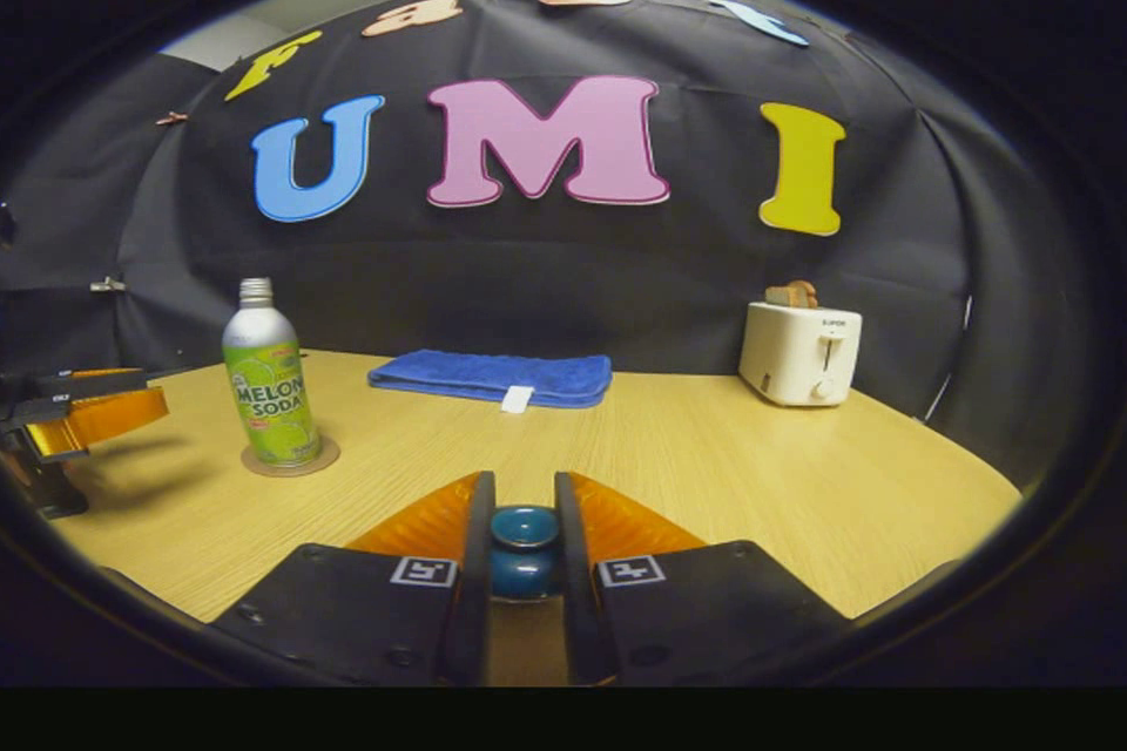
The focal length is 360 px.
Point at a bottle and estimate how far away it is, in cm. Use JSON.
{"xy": [272, 386], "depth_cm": 21.9}
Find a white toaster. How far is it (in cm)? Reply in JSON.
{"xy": [801, 351], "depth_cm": 33.8}
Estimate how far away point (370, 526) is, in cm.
18.7
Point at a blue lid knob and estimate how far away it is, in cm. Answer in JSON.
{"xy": [524, 538], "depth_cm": 10.0}
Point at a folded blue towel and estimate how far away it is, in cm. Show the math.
Position in the image: (490, 376)
Edges: (367, 378), (608, 386)
Apparent span = sqrt((608 - 367)^2 + (386 - 378)^2) = 241 px
True span ≈ 34.4 cm
Depth = focal length * true span / apparent span = 360 * 34.4 / 241 = 51.4 cm
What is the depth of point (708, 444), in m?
0.314
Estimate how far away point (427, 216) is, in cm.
51.6
